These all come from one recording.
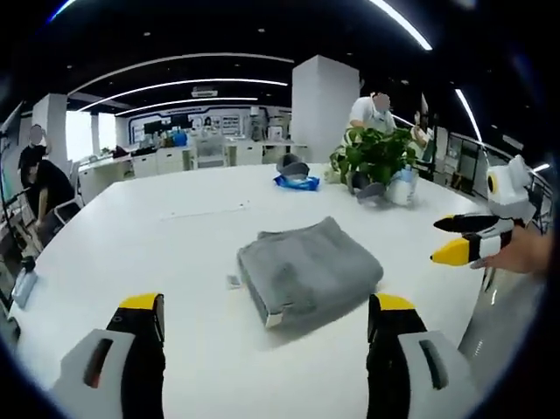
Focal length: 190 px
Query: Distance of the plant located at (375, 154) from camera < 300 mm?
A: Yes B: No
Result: B
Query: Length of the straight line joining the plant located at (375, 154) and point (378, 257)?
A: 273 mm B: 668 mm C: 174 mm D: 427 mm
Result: D
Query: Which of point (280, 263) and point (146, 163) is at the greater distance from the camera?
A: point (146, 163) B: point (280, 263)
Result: A
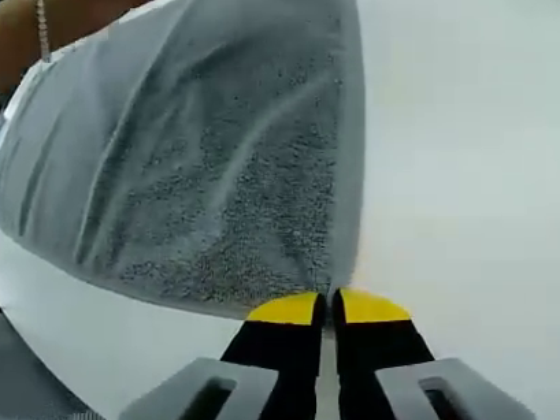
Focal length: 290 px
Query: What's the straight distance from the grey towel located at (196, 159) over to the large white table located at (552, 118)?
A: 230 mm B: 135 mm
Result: A
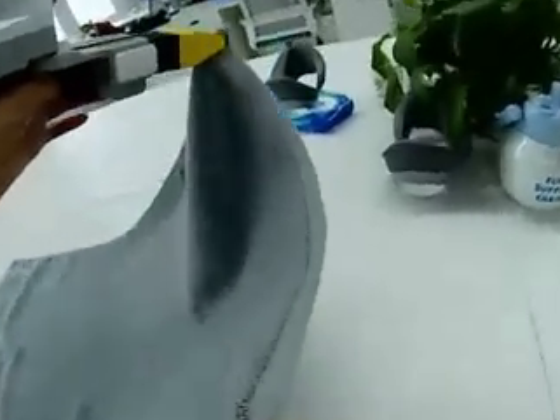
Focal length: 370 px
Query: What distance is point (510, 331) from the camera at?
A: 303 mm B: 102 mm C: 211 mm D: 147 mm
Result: A
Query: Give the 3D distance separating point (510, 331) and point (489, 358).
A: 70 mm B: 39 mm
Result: B
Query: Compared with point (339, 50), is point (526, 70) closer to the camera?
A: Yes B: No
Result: A
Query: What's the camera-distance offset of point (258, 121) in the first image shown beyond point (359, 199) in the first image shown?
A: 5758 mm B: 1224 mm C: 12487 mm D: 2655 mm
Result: D
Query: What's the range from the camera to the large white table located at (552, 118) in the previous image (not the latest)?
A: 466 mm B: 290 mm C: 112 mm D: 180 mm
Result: C
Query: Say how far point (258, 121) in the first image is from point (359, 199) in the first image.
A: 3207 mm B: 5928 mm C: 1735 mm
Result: A
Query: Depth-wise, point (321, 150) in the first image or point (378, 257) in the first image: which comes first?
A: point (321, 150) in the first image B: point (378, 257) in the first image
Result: B
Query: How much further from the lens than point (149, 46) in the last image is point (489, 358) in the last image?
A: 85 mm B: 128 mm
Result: A
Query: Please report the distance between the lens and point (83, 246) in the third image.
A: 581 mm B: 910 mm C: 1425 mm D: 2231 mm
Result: A
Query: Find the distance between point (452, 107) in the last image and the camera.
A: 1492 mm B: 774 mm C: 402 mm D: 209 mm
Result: C
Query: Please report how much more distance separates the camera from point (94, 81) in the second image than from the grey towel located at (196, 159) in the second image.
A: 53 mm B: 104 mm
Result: B
